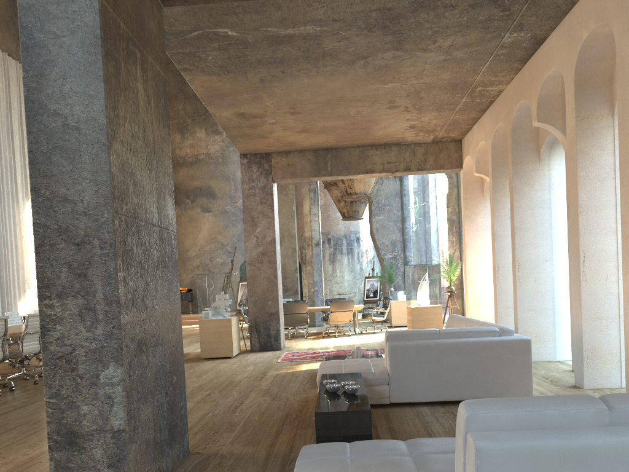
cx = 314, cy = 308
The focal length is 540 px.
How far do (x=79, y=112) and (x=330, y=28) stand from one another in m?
3.60

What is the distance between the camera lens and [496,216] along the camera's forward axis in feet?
27.8

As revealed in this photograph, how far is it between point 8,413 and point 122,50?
4.34 metres

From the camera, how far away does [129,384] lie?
9.68 feet

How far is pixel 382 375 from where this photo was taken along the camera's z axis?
5.15 metres

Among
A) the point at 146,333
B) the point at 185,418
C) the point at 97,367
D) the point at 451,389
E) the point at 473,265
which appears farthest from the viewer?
the point at 473,265

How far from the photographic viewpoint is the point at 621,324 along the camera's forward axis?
18.1 ft

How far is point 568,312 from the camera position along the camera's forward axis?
97.3 ft

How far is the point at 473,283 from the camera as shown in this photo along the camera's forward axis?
10430mm

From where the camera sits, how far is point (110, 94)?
2.88 metres

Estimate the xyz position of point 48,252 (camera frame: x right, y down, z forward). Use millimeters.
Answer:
(-1419, -302, 2876)

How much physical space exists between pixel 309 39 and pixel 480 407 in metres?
5.05

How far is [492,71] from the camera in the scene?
695 centimetres

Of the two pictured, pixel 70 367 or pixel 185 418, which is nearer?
pixel 70 367

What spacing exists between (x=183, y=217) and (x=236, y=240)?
2.60 metres

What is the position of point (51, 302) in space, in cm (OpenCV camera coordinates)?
(-140, -4, 289)

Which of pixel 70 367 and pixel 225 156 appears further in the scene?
pixel 225 156

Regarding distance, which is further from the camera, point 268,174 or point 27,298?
point 27,298

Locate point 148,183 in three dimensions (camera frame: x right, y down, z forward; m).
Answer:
(-1.05, -0.79, 3.41)

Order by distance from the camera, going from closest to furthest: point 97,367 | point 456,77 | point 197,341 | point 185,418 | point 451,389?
point 97,367
point 185,418
point 451,389
point 456,77
point 197,341

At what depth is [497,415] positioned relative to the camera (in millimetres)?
1973

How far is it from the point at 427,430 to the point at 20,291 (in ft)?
50.8

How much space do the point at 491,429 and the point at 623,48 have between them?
413 centimetres
